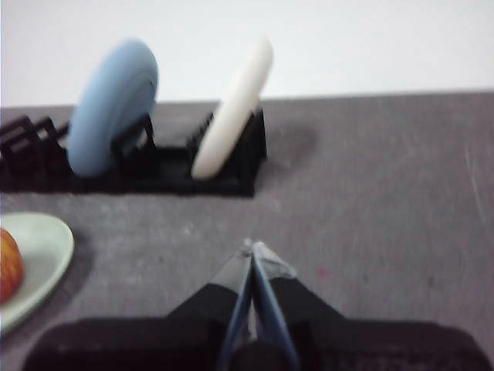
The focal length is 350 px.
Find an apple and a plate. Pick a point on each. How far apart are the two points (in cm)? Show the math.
Apple: at (11, 259), depth ≈ 31.3 cm
Plate: at (119, 94), depth ≈ 40.0 cm
Gap in the image plane ≈ 18.2 cm
Depth gap = 40.0 − 31.3 = 8.7 cm
Total distance = √(gap in the image plane² + depth gap²) = √(18.2² + 8.7²) = 20.2 cm
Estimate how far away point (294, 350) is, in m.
0.070
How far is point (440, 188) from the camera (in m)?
0.412
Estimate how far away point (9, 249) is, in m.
0.315
